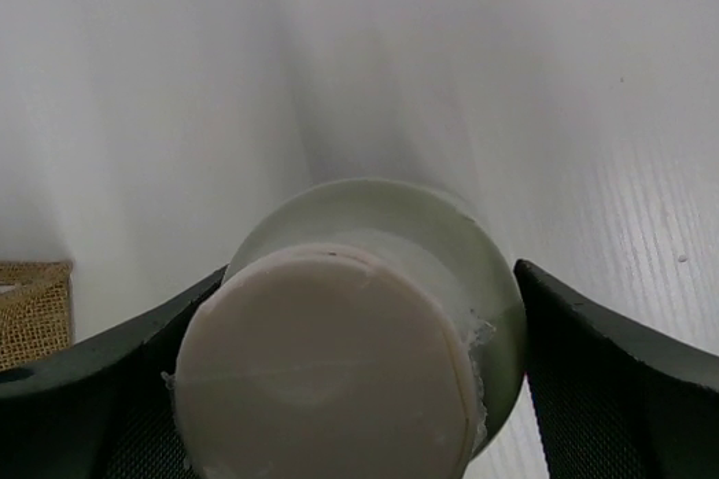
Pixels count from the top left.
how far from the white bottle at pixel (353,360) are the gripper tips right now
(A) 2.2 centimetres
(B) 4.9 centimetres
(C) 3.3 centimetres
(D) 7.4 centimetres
(D) 7.4 centimetres

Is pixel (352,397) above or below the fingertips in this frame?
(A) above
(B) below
(B) below

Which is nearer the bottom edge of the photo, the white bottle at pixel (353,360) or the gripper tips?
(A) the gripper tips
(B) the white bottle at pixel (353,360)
(B) the white bottle at pixel (353,360)

